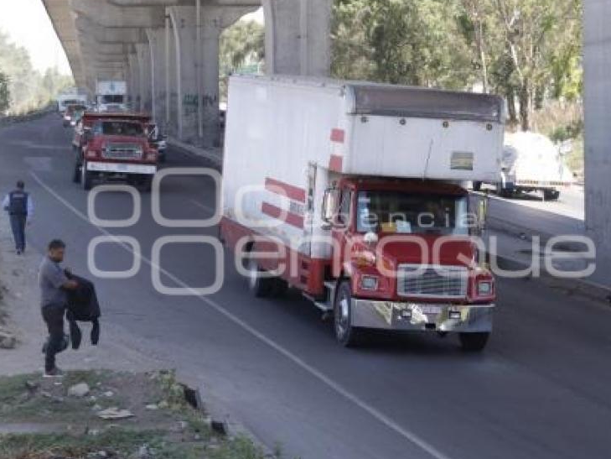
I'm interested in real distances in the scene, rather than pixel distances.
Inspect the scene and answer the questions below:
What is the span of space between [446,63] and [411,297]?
5439cm

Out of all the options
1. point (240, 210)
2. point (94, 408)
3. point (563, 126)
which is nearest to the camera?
point (94, 408)

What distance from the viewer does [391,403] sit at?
13667 mm

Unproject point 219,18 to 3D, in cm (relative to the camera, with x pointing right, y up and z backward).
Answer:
(-510, 1249, -7465)

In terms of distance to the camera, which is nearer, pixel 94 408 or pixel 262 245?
pixel 94 408

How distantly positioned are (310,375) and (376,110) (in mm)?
3840

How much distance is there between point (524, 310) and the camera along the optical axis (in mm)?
20901

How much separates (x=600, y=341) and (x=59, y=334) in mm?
8421

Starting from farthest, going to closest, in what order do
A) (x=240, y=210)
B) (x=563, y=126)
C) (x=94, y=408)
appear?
(x=563, y=126) → (x=240, y=210) → (x=94, y=408)

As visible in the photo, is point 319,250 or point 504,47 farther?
point 504,47

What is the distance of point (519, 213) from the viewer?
38.5m

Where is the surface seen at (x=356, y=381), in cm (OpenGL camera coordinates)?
(60, -178, -1480)

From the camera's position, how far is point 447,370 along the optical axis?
15654 millimetres

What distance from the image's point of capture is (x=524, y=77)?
62.0m

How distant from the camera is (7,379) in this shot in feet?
42.9

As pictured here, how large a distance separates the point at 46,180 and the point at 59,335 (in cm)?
3117

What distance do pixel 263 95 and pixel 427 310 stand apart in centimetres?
659

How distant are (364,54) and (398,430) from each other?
63.4 metres

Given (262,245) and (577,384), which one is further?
(262,245)

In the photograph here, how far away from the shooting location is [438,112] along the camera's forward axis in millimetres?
16898

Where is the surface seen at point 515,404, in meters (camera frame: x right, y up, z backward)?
(2.30, -1.90, -13.74)

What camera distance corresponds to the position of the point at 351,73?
7666 centimetres

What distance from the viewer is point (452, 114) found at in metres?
16.9
